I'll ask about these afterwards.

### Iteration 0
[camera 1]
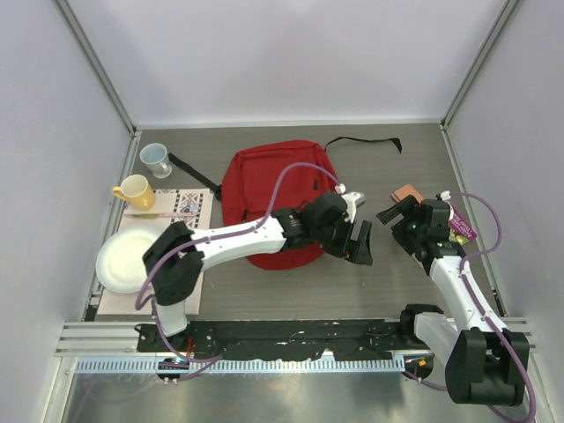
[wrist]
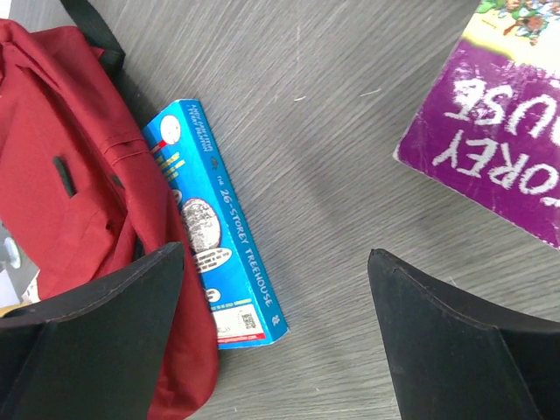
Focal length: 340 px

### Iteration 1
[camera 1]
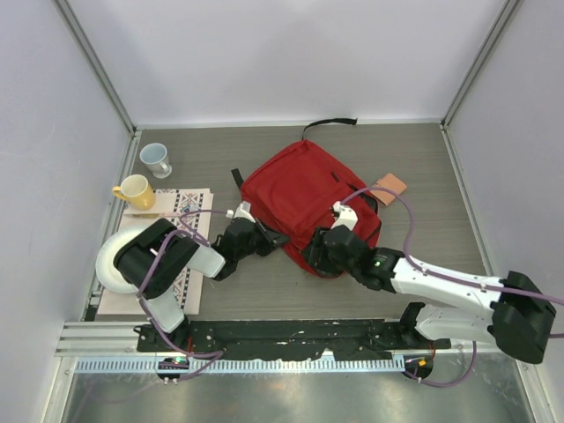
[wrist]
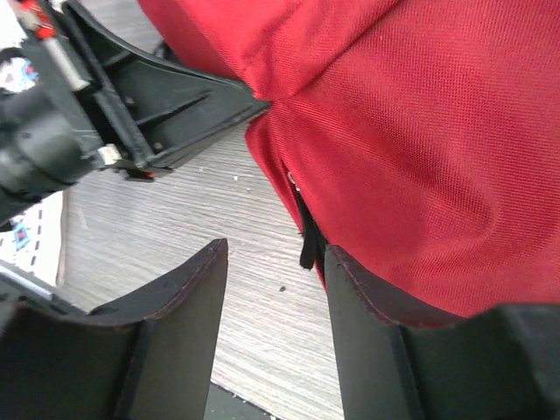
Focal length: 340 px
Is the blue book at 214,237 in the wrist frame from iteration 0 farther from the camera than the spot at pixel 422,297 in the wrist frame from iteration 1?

yes

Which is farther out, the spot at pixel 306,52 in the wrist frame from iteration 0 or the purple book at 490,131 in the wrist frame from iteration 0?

the spot at pixel 306,52 in the wrist frame from iteration 0

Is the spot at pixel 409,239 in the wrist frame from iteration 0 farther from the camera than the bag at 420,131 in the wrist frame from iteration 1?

yes

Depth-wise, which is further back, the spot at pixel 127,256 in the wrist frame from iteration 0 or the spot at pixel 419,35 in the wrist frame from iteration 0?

the spot at pixel 127,256 in the wrist frame from iteration 0

